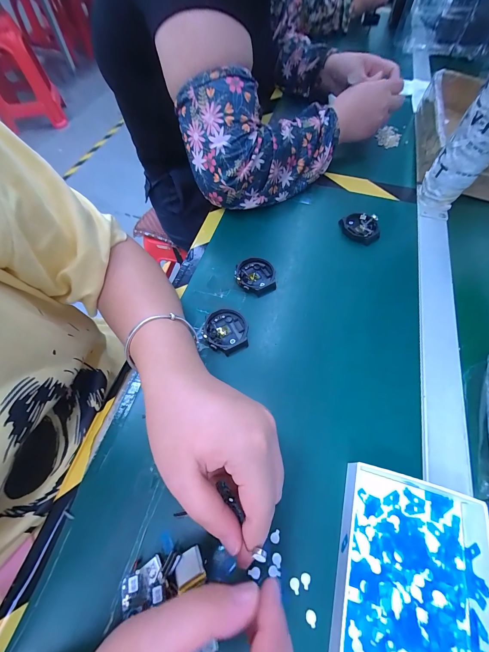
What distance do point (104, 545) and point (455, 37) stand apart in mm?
1116

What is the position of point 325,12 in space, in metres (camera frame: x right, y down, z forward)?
(0.240, -0.924, 0.773)

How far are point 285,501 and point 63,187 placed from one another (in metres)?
0.33

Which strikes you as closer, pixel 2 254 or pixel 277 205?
pixel 2 254

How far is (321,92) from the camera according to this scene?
1.877ft

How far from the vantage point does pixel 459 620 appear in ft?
0.61

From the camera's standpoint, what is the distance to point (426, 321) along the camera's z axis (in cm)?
32.7

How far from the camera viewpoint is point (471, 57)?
0.68m

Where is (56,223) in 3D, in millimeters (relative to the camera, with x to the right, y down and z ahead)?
(-157, -85, 219)

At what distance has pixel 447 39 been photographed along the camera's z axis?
1.995 ft

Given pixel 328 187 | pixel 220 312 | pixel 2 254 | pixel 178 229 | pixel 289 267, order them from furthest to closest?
1. pixel 178 229
2. pixel 328 187
3. pixel 289 267
4. pixel 220 312
5. pixel 2 254

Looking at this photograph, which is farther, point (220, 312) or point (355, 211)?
point (355, 211)

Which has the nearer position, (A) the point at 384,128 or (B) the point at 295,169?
(B) the point at 295,169

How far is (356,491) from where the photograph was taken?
0.23 m

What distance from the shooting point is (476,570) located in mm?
193

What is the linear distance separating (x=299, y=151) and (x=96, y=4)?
0.40 metres

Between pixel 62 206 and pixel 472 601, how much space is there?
1.441 feet

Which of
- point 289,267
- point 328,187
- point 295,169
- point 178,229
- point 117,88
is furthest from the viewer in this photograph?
point 178,229

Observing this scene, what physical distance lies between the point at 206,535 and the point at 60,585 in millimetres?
111

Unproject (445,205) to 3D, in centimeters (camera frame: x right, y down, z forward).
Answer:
(30.3, -18.1, 39.4)

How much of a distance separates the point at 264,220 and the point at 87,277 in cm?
25.9

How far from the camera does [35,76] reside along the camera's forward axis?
5.492 feet

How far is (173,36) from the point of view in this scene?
1.023ft
